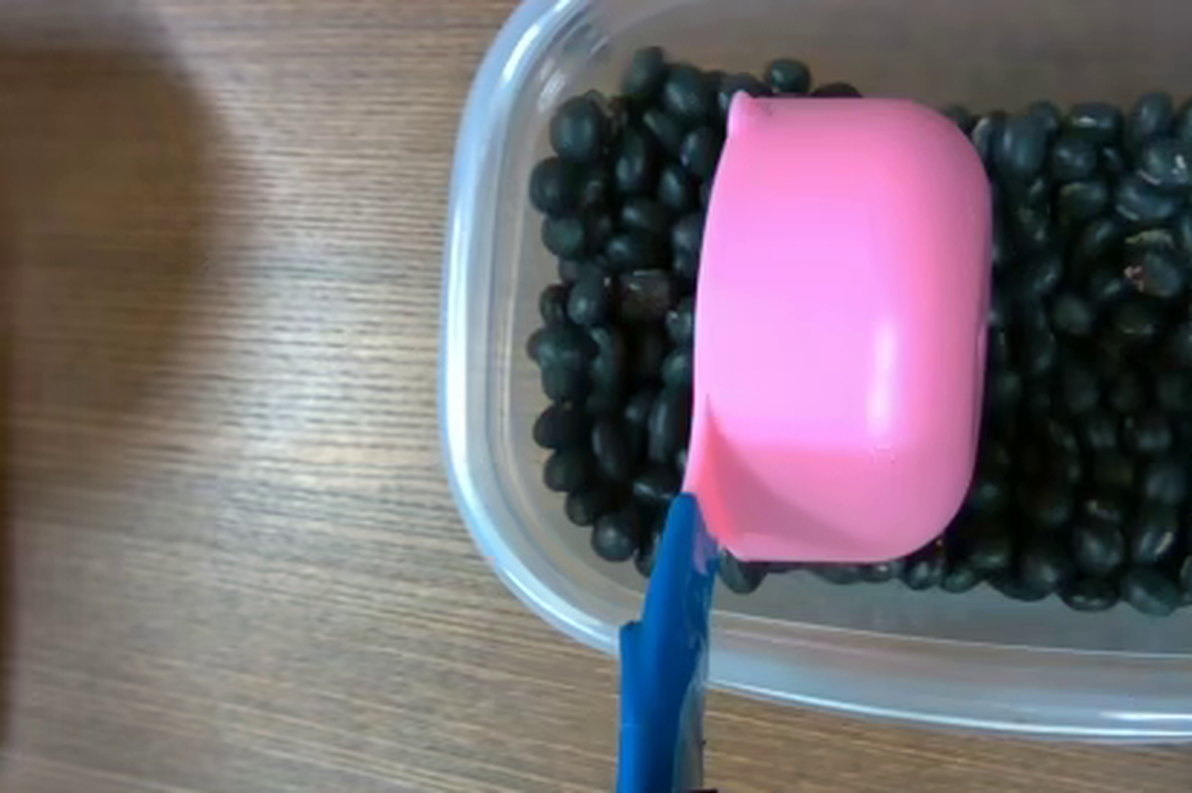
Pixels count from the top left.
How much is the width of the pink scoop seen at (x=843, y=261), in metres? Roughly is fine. I'd put it at 0.04 metres.
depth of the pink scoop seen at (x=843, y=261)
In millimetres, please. That's 123 millimetres.
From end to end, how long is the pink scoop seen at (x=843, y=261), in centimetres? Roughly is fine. Around 6 centimetres long.
